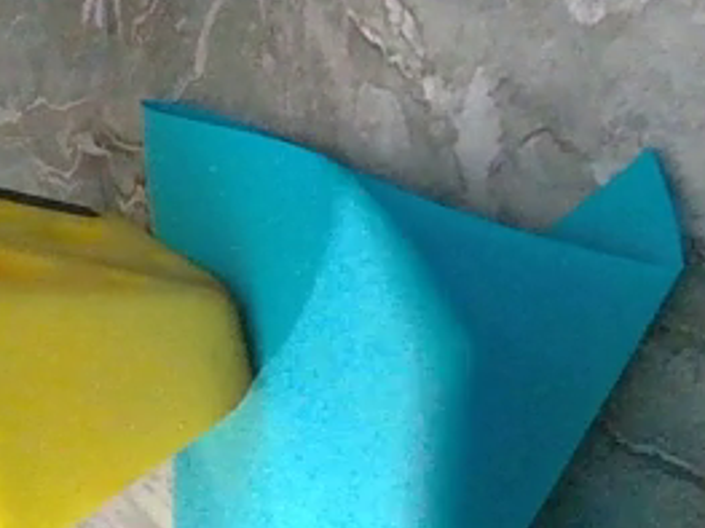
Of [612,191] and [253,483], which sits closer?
[612,191]

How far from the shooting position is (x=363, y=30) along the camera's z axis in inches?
4.28

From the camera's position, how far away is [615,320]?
87mm

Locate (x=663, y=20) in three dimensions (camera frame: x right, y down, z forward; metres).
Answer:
(0.024, -0.018, 0.081)

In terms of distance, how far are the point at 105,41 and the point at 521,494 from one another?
94 mm

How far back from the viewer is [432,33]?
101 mm

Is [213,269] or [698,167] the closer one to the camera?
[698,167]

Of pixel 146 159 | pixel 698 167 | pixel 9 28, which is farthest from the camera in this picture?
pixel 9 28

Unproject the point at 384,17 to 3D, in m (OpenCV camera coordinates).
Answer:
(0.003, -0.024, 0.106)

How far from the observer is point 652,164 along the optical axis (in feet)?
0.272

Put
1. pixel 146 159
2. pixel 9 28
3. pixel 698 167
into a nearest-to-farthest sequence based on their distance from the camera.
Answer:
1. pixel 698 167
2. pixel 146 159
3. pixel 9 28

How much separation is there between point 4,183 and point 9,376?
0.094 meters

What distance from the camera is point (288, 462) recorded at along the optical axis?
126 millimetres

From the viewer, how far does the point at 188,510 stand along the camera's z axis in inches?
5.96

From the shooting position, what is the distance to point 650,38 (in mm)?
82

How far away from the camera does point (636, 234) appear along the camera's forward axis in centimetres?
8.5

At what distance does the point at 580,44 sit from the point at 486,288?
0.023 meters

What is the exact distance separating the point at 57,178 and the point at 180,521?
63 millimetres

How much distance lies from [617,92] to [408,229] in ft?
0.084

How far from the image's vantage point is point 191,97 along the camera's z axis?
0.138 m

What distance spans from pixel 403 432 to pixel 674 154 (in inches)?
1.58

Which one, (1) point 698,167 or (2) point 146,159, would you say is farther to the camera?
(2) point 146,159

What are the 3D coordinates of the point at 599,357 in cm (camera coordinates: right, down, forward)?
(2.1, 0.8, 8.9)
